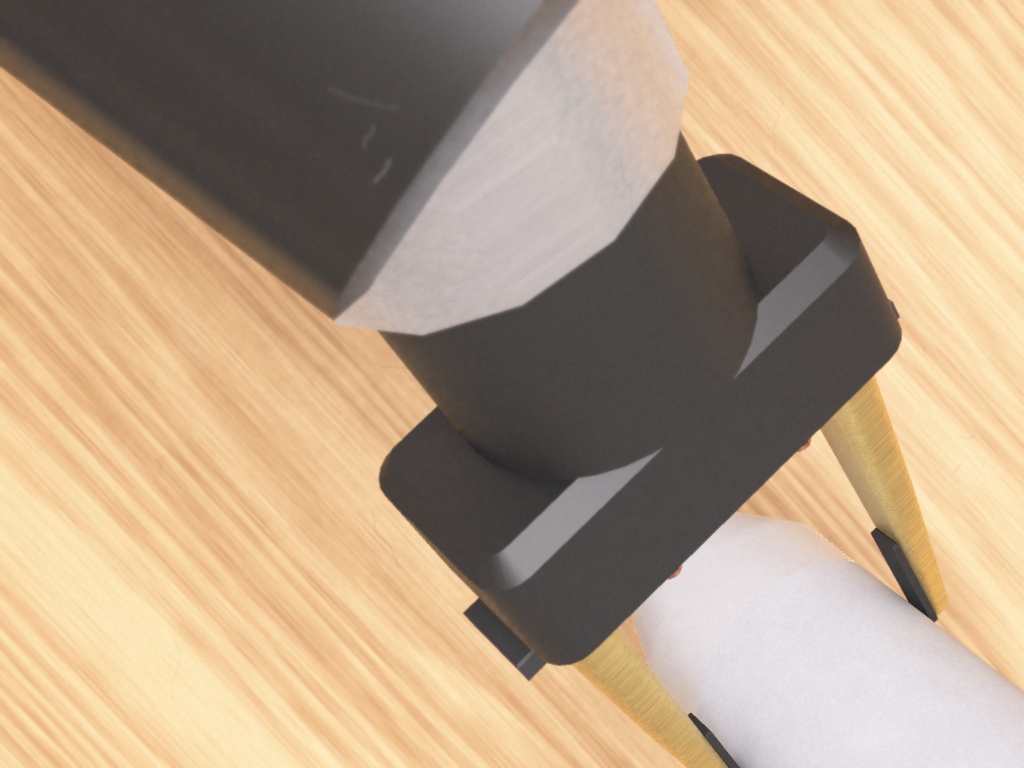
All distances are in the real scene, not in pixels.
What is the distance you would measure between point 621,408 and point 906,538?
5.16 inches

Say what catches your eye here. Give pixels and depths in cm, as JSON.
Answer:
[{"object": "bottle", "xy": [820, 660], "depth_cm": 40.9}]

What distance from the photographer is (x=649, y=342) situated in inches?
11.49

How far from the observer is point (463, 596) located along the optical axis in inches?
23.66

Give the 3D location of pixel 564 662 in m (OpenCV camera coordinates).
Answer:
(0.009, 0.050, 0.334)

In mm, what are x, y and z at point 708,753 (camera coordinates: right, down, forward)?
(42, 80, 402)

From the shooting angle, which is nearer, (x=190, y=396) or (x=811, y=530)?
(x=811, y=530)

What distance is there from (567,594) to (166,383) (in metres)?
0.303

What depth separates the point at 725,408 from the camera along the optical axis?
32.2 cm

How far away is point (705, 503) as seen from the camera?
33.2 centimetres

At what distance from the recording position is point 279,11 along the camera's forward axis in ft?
0.666

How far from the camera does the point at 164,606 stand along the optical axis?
601 mm

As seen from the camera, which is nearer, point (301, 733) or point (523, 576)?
point (523, 576)

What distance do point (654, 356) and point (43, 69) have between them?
11.0cm

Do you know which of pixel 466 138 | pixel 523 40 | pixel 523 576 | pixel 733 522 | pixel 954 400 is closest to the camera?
pixel 523 40

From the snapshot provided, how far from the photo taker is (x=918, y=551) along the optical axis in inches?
16.21

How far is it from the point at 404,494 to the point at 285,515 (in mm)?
273

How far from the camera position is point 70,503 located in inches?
23.61
